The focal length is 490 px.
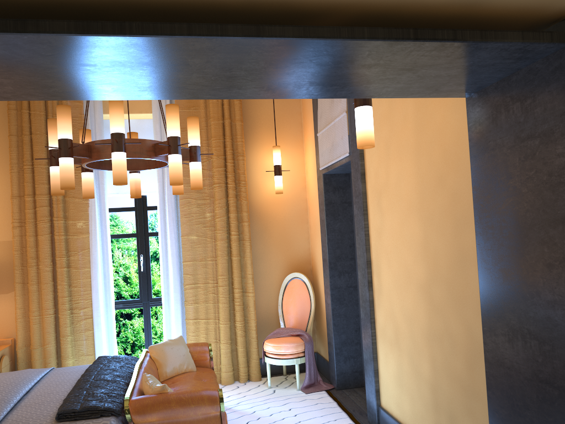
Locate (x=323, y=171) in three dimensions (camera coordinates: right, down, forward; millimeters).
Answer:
(410, -501, 4875)

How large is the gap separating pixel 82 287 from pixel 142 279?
68 centimetres

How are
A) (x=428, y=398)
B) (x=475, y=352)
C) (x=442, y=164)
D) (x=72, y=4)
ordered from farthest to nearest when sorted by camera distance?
(x=428, y=398)
(x=442, y=164)
(x=475, y=352)
(x=72, y=4)

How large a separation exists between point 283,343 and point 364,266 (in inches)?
58.6

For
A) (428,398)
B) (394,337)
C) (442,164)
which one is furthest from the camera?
(394,337)

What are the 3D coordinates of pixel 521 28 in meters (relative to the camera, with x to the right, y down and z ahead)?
(0.78, -0.63, 1.59)

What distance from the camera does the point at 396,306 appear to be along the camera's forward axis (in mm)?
3431

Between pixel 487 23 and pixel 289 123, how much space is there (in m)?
4.24

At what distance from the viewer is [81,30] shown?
1.23 metres

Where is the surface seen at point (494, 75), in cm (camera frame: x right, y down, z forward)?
(77, -53, 179)

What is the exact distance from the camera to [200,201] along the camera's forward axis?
17.5 feet

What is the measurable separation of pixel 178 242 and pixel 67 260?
1141 millimetres

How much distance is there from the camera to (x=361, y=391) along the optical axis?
189 inches

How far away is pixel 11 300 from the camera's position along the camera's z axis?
5.07 metres

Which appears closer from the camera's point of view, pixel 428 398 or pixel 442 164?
pixel 442 164

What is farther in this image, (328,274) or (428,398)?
(328,274)

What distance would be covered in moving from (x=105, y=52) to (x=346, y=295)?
394cm

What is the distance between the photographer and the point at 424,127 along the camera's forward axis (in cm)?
289

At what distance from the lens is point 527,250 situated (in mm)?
1750

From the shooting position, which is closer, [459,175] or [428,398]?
[459,175]

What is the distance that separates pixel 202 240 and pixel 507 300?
3.86 metres

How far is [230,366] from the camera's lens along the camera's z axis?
17.2 ft

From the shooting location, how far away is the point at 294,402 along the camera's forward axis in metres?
4.56
